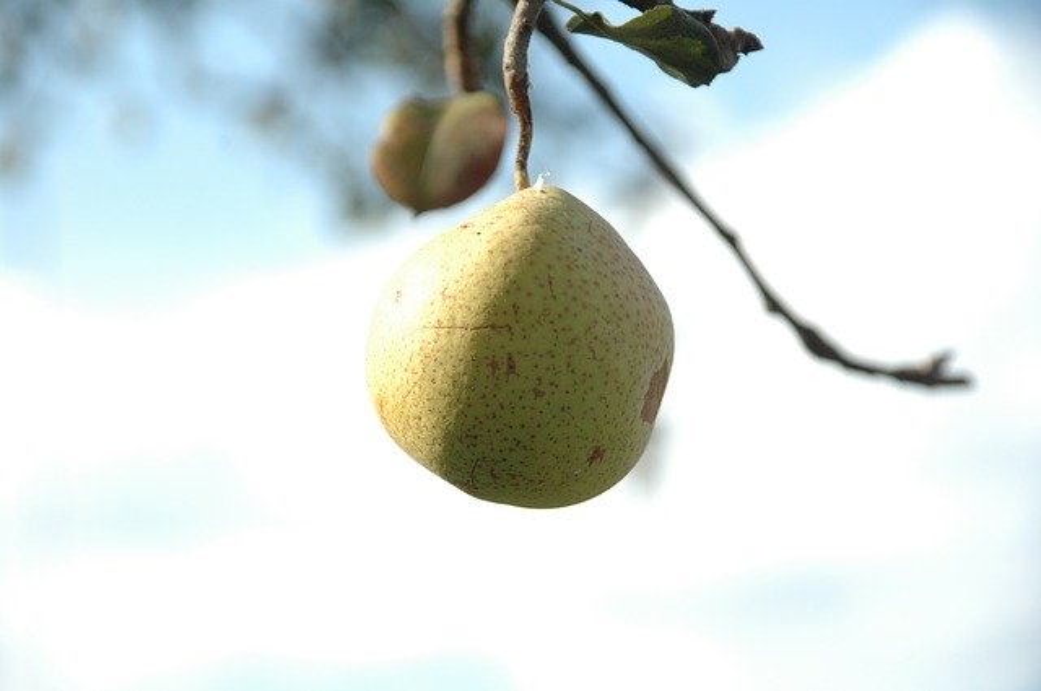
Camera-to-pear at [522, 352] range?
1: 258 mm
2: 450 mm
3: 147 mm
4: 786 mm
2
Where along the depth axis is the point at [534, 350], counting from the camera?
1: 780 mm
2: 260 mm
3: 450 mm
3
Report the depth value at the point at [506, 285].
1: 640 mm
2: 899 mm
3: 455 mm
3
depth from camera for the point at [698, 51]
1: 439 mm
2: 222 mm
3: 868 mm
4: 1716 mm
1
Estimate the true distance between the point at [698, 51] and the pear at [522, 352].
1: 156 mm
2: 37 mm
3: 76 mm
3
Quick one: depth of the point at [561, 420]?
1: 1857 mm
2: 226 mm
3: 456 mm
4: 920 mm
3
